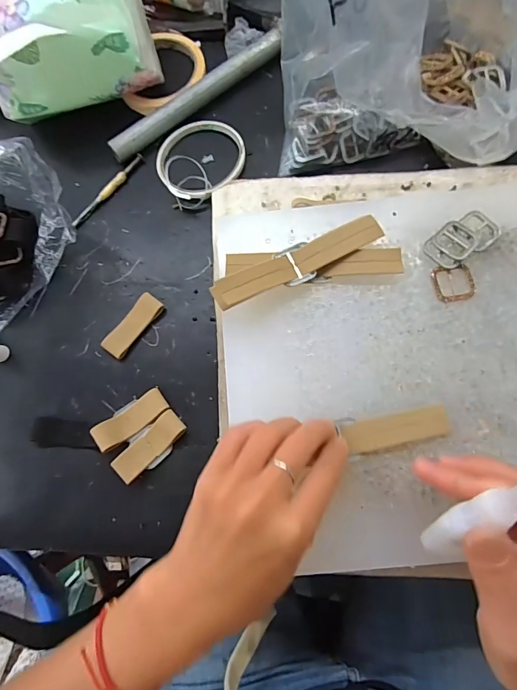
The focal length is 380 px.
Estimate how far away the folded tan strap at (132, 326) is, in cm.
32.9
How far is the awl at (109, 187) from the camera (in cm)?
36.3
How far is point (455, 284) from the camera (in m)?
0.273
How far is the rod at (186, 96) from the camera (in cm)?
37.5
